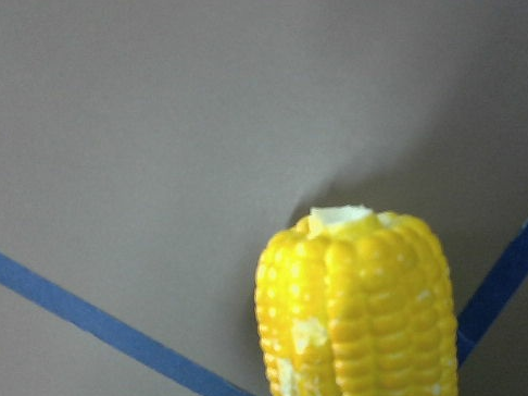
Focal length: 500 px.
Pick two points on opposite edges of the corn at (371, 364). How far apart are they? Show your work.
Real span ≈ 4.7 cm
Edge pixels: (266, 367), (456, 362)
Apparent span = √((456 - 266)² + (367 - 362)²) = 190 px
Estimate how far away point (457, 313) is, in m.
0.156
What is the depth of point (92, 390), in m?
0.175
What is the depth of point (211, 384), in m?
0.170
